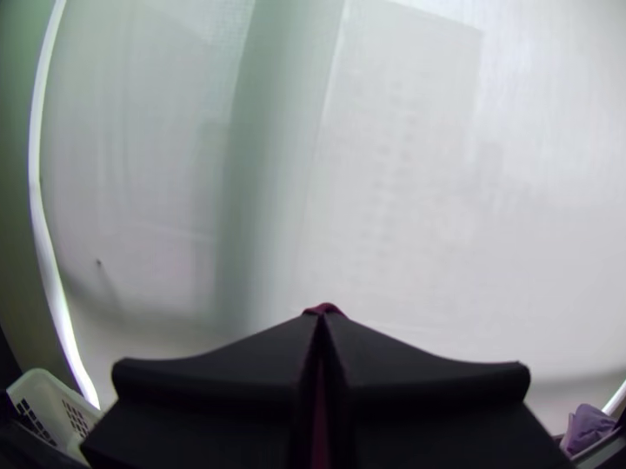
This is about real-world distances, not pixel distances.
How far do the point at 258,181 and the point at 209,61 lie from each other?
0.199 metres

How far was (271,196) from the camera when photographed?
16.85 inches

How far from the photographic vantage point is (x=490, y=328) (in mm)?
468

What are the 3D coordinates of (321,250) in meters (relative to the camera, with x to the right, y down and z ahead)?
(0.012, 0.024, 0.449)

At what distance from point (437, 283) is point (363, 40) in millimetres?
384

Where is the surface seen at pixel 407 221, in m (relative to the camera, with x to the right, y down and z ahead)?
(0.137, -0.020, 0.423)

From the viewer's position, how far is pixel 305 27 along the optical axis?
0.343m

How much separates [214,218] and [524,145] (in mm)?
497

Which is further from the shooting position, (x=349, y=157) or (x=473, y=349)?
(x=473, y=349)

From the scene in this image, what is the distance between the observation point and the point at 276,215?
436mm

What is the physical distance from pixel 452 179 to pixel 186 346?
22.08 inches

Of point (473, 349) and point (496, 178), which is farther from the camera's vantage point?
point (473, 349)

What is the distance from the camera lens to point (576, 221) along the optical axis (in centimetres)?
38.7

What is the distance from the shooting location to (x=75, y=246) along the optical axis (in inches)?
19.16

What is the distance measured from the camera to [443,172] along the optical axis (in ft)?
1.298

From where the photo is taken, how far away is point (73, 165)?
0.432 m

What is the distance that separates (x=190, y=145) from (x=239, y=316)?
0.295 meters

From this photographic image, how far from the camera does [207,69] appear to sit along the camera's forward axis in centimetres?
37.3

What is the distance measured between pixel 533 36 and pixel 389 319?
0.537m

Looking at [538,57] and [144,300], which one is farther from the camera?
[144,300]

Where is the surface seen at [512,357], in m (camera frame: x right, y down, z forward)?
(0.413, 0.254, 0.483)
